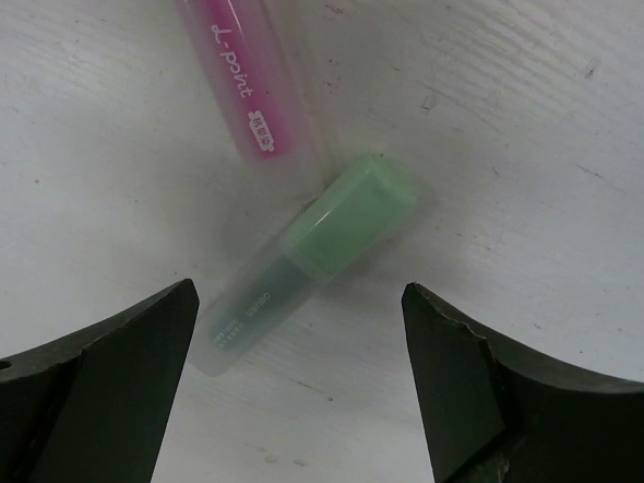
**Is the purple highlighter located at (223, 10) within 3 cm of the gripper's line of approach? (yes/no)**
no

**Project the fingertip-to-purple highlighter located at (223, 10) vector onto the approach axis: how long is it, in cm? A rough figure will do.**
That'd be 4 cm.

**Is the pointing axis of your fingers within 2.1 cm of the green highlighter located at (364, 207)? (yes/no)**
no

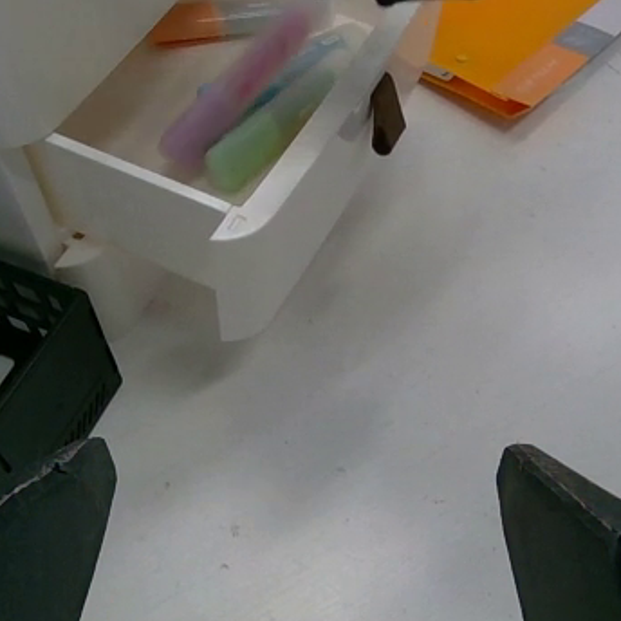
**Is the drawer located at (246, 244) within 4.6 cm of the gripper's line of approach? (yes/no)**
no

**Project the fingertip-to-drawer located at (246, 244) vector onto the approach axis: how long is it, in cm? A rough figure will do.**
That'd be 14 cm.

